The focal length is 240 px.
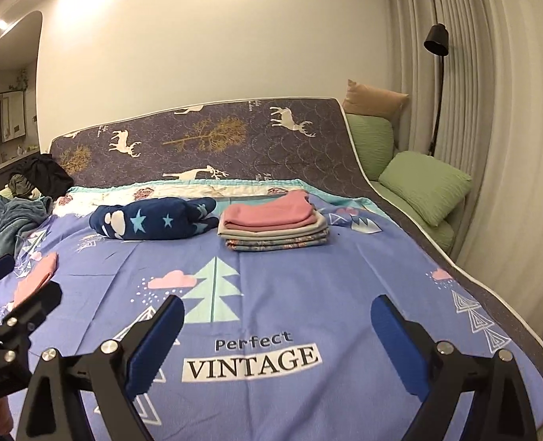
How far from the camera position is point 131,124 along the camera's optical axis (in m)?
1.21

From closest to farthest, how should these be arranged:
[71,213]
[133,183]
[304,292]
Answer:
[304,292] < [71,213] < [133,183]

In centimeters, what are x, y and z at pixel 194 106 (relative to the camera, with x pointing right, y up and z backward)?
(-44.5, 66.5, -125.5)

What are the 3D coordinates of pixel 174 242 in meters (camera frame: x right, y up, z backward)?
(-0.217, -0.049, -0.514)

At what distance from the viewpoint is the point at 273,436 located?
0.539ft

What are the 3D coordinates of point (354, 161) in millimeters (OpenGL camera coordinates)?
(436, 314, -1211)

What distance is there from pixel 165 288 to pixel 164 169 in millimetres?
891

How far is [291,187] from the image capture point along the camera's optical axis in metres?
1.04

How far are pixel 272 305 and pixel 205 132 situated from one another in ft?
3.66

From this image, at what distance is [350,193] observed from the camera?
1.06 m

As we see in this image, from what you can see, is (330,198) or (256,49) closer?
(330,198)

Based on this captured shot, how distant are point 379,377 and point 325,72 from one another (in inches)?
62.70

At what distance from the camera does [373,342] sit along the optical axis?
0.27 metres

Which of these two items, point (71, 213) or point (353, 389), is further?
point (71, 213)

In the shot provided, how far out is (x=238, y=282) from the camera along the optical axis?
390mm

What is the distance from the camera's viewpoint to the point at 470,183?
0.76m

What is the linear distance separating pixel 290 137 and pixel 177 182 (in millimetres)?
623

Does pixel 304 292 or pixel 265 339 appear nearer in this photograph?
pixel 265 339

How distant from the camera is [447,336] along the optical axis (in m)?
0.29

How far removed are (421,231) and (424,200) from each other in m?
0.24

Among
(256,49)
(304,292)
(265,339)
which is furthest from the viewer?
(256,49)

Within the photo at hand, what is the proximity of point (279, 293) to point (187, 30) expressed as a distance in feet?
5.30

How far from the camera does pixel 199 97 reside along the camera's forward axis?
4.263ft
